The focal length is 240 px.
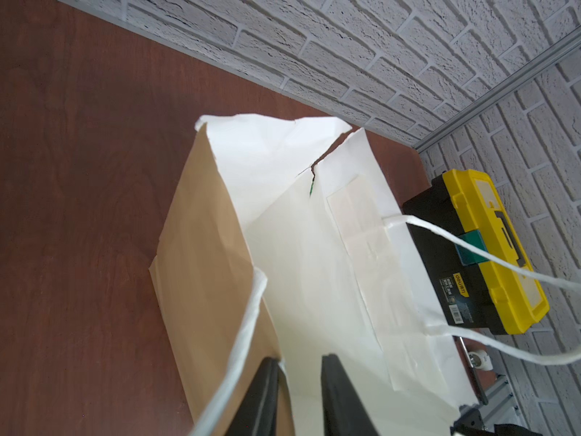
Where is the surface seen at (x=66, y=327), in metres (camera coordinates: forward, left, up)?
(0.260, 0.229, -0.106)

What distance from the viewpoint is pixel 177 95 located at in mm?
427

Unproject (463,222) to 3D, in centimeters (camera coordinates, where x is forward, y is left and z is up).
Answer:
(53.4, -39.4, -0.9)

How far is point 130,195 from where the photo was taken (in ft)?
1.101

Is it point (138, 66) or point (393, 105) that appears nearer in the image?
point (138, 66)

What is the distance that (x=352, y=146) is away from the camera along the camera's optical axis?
0.656 feet

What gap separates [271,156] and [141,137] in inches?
11.30

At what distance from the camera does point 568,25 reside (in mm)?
556

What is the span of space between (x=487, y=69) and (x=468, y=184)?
0.348m

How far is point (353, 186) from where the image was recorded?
7.86 inches

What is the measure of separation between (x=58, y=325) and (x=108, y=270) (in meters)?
0.062

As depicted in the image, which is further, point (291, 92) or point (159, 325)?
point (291, 92)

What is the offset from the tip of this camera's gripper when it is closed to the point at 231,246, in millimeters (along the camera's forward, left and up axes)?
(27, 34, 39)

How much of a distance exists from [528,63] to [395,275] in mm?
845

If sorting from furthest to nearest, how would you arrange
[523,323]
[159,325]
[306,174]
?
[523,323], [159,325], [306,174]

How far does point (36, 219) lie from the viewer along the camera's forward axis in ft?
0.920

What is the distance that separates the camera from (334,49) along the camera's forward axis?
54.9cm

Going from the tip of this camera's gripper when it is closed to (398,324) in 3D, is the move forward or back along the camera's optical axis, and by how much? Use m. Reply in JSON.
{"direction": "forward", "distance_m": 0.089}

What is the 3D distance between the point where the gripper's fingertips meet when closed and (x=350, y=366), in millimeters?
158

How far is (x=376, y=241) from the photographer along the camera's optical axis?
0.621 feet

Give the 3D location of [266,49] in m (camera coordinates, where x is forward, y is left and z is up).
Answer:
(0.536, 0.050, 0.340)

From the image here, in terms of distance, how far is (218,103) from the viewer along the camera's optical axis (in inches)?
18.20

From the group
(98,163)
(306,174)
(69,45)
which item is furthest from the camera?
(69,45)

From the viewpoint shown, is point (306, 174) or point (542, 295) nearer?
point (306, 174)

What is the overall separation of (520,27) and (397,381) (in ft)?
2.581

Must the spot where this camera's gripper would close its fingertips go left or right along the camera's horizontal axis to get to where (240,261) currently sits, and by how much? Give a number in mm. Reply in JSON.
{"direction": "left", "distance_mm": 29}

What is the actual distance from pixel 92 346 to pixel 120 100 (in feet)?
1.020
